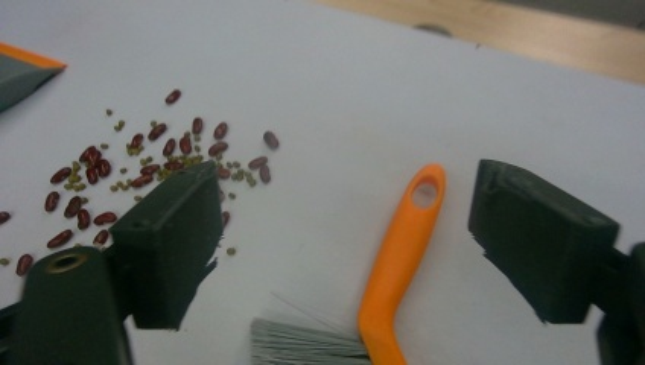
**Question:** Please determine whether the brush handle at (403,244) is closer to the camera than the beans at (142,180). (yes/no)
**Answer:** yes

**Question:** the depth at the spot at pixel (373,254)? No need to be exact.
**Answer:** approx. 203 millimeters

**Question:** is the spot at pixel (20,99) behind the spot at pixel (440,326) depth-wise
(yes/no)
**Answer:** yes

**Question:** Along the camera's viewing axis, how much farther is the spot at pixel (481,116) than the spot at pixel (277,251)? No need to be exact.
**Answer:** approx. 43 millimeters

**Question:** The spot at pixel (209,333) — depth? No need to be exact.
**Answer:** approx. 187 millimeters

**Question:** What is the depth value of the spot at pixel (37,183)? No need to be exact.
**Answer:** approx. 253 millimeters

